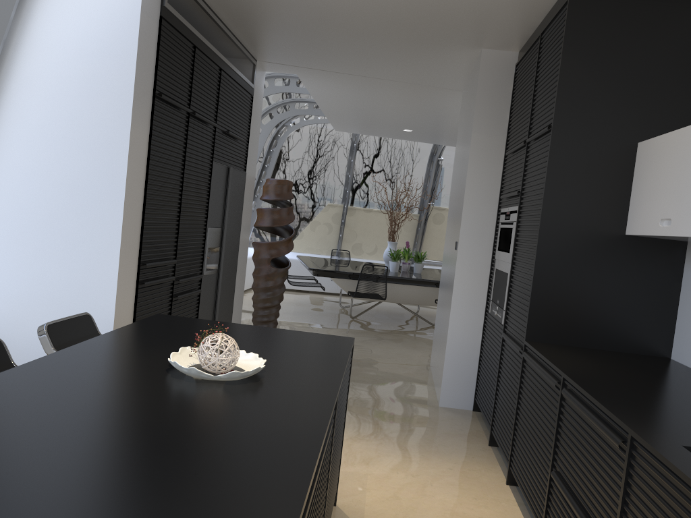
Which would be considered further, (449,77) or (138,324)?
(449,77)

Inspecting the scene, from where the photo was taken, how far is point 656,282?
11.0 ft

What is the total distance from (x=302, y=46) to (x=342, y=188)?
20.6 ft

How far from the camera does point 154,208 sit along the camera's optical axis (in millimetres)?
3892

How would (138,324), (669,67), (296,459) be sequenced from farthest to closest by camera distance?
1. (669,67)
2. (138,324)
3. (296,459)

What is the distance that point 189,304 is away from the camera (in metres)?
4.75

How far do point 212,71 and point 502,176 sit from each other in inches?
95.8

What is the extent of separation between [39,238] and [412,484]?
2597 millimetres

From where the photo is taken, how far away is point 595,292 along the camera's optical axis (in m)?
3.39

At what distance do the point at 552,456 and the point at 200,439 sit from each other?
6.05 ft

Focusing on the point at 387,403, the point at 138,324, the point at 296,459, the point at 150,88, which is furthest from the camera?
the point at 387,403

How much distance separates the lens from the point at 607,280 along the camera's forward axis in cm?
338

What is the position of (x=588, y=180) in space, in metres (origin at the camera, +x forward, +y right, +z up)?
(3.36, 1.37, 0.44)

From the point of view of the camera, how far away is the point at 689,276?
328 centimetres

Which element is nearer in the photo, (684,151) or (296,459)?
(296,459)

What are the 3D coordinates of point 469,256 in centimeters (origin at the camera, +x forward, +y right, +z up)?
(483, 100, 2)

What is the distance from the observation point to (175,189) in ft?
13.9

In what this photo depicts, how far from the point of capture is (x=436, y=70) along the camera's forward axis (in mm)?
5523

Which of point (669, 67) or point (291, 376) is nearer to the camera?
point (291, 376)

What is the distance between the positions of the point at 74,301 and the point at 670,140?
11.0 ft

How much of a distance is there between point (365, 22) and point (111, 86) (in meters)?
1.94

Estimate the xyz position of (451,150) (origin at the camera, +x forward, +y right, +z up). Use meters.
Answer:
(11.35, 2.02, 2.07)

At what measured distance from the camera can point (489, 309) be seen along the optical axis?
4.72 metres
